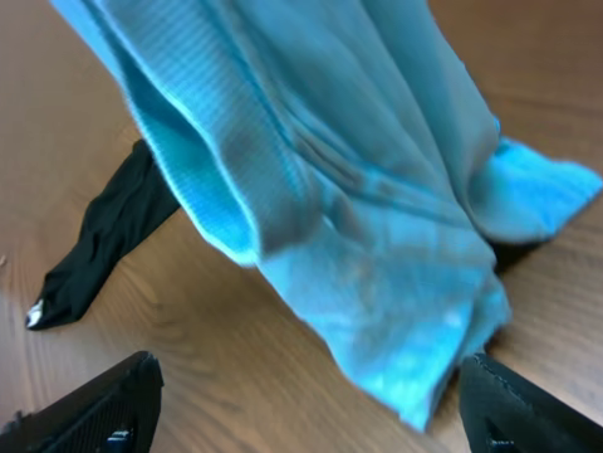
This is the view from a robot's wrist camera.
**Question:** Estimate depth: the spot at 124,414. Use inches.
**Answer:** 3.1

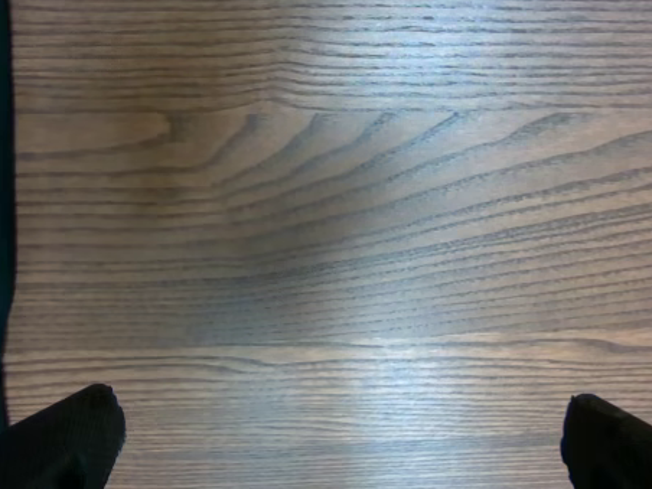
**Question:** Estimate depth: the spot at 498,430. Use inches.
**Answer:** 11.1

